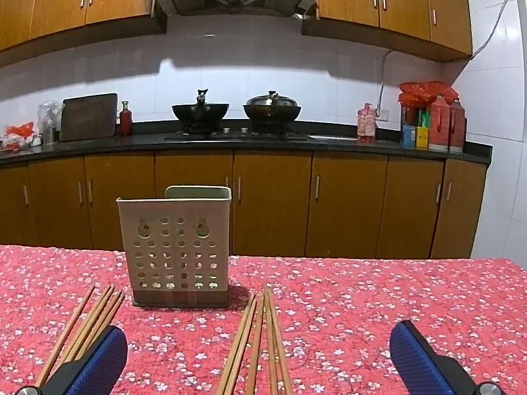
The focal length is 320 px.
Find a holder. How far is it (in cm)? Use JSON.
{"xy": [178, 251], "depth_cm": 36.8}
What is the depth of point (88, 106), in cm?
175.7
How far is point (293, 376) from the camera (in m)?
0.287
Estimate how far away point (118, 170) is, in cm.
142.8
